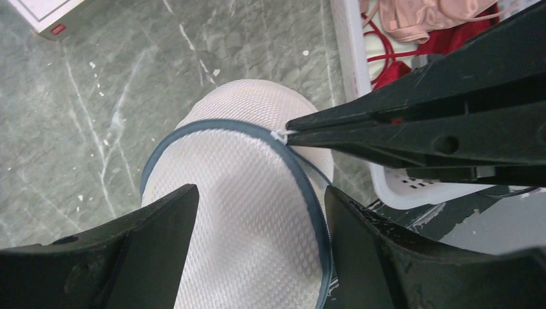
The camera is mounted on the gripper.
Estimate depth: pixel x=335, y=183.
37.5cm

Would you say pixel x=226, y=210 or pixel x=109, y=69 is farther from the camera?
pixel x=109, y=69

How far back is pixel x=381, y=176 relative to pixel x=389, y=237, as seen by the camera?
18.8cm

how far away is pixel x=489, y=291 from the camera in this shot
4.2cm

How far does pixel x=421, y=191 lie from the point of view of this shot?
28.5cm

For the log: distance between pixel x=335, y=183 and pixel x=489, y=291?
33.7cm

